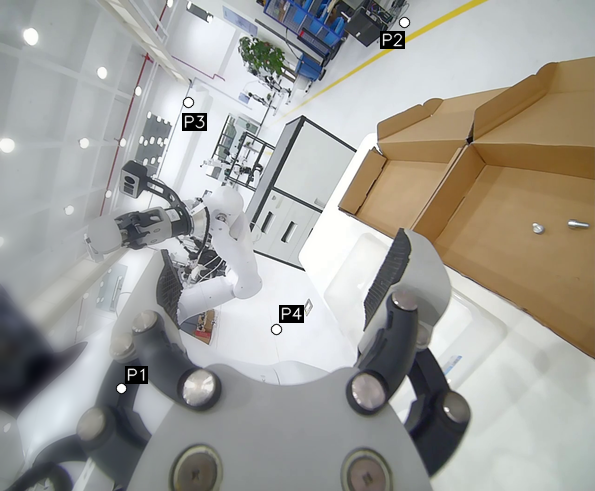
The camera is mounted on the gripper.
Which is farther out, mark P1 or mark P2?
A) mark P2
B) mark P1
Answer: A
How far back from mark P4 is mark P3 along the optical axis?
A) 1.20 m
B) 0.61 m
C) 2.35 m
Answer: C
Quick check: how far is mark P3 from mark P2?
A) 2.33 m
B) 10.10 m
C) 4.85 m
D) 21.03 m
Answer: C
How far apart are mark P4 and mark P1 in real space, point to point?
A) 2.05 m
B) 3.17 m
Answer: B
